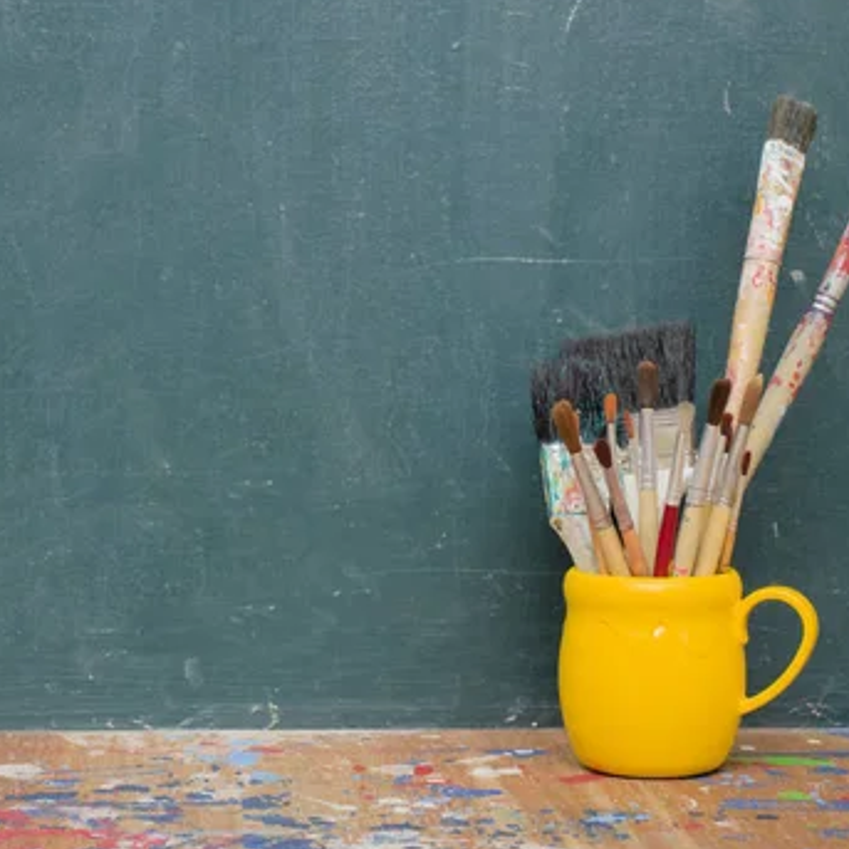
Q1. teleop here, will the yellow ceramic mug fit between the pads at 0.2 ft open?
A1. no

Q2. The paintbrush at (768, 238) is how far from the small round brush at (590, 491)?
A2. 0.5 ft or so.

